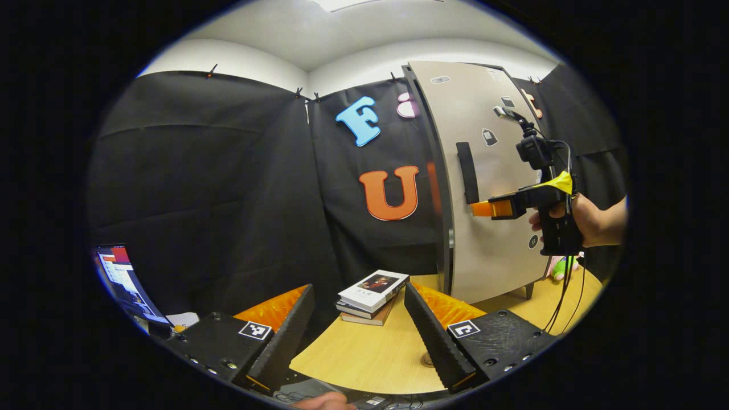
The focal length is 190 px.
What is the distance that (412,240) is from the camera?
881 millimetres

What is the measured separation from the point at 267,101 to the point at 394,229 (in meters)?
1.019

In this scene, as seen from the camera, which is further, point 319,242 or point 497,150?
point 319,242

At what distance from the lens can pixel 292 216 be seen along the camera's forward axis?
2.697 ft

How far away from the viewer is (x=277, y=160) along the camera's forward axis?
77.6 cm

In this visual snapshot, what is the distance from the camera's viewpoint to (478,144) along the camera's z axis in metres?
0.362

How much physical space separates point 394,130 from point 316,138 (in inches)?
17.80

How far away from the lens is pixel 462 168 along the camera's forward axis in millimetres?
379

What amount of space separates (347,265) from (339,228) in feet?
0.847

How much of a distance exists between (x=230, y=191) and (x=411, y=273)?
38.67 inches

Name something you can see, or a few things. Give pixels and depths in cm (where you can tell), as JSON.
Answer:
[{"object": "dark vertical handle", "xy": [467, 172], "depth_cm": 37.4}, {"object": "pale wooden counter", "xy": [364, 359]}, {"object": "lit monitor", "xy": [123, 279]}]

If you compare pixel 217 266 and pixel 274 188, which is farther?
pixel 274 188

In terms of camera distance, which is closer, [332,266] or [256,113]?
[256,113]

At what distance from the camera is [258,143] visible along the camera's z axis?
2.255 ft

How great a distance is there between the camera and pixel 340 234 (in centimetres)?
102.1

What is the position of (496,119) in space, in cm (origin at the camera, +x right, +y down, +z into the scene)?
(35.6, -26.4, 33.1)

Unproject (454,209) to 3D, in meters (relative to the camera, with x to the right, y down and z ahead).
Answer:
(0.222, 0.007, 0.400)

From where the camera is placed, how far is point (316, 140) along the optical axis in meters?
0.987
